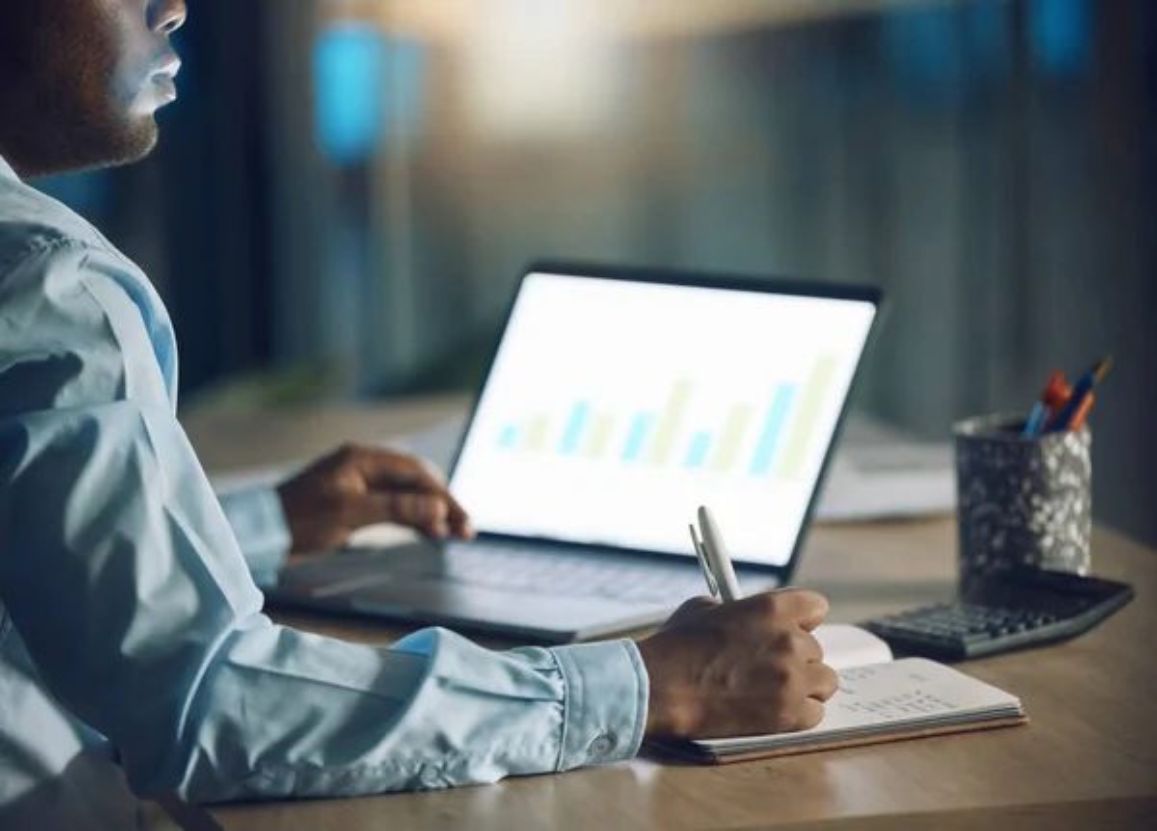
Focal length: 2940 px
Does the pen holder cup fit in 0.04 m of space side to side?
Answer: No.
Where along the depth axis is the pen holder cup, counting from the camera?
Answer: 1.74 m.
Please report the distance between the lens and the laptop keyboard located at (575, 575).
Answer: 1.83 m.
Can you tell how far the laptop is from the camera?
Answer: 1.89 m.
